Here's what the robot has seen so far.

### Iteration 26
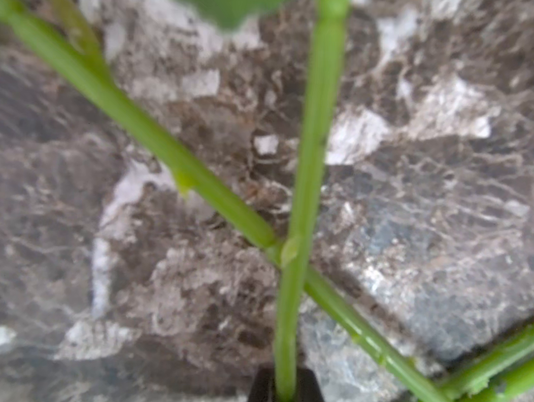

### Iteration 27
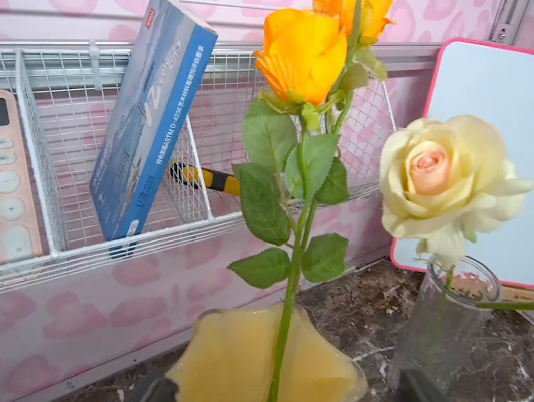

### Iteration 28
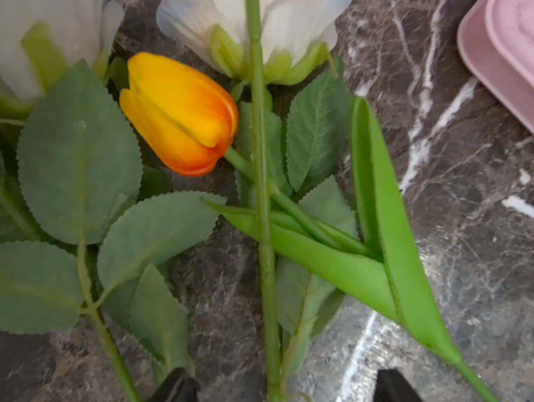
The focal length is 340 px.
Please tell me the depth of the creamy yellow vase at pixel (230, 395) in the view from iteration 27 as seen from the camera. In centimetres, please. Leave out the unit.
30.1
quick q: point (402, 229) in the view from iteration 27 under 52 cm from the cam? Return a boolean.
true
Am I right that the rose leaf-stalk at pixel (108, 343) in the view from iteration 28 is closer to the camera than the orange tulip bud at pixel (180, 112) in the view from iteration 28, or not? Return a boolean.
false
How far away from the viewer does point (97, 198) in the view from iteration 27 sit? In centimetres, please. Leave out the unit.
32.1
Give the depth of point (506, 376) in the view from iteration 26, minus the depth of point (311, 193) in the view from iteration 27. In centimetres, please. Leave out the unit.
-14.8
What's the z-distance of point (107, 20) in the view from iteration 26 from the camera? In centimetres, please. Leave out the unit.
6.5
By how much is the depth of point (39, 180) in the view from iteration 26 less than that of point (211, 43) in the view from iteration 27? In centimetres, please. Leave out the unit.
14.9
